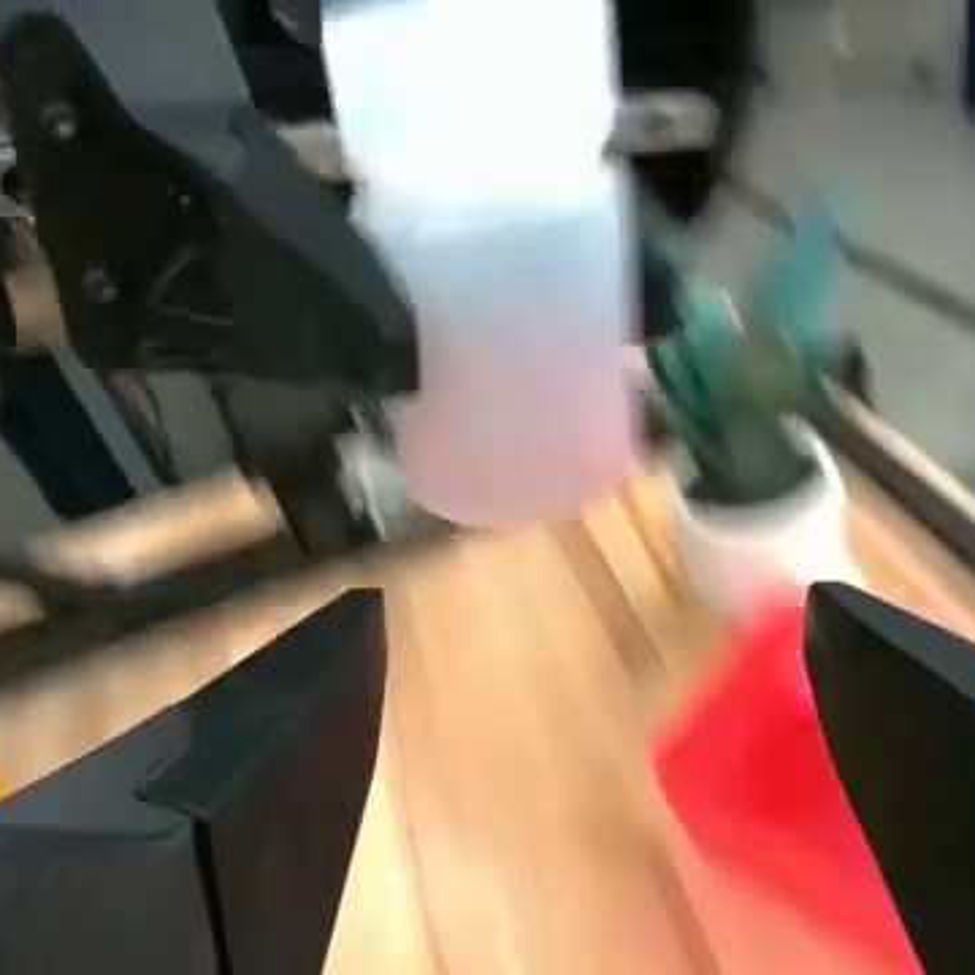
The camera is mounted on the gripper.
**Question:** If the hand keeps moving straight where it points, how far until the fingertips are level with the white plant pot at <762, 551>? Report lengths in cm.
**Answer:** Looks like 35.0 centimeters.

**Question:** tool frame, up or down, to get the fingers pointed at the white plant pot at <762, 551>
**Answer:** The gripper should go down.

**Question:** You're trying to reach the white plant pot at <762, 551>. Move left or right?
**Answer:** Going by the photo, right.

